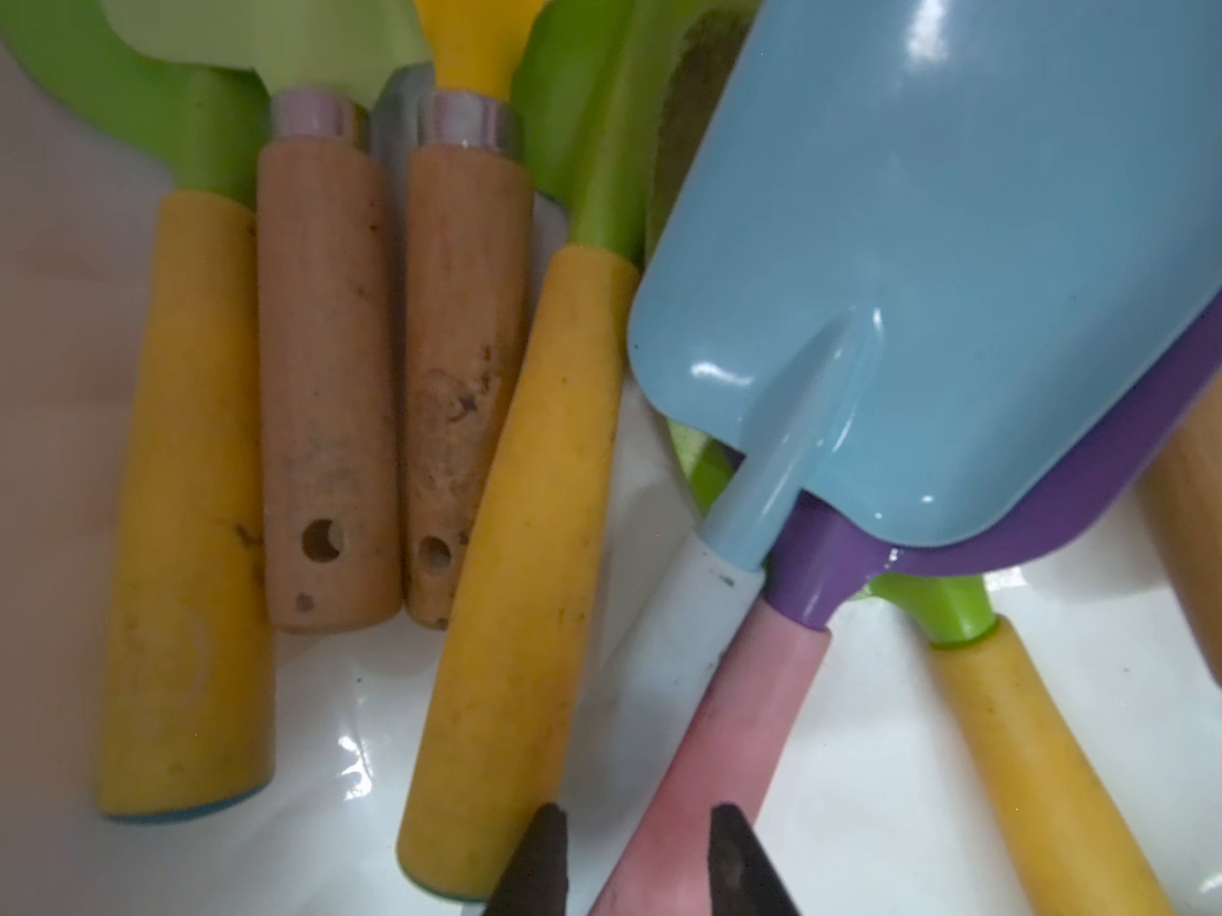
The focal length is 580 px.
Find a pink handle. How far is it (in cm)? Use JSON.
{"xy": [651, 913], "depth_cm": 10.6}
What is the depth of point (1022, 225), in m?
0.077
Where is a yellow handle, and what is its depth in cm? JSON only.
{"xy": [188, 678], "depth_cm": 9.5}
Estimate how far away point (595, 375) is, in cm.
9.1
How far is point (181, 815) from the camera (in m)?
0.096
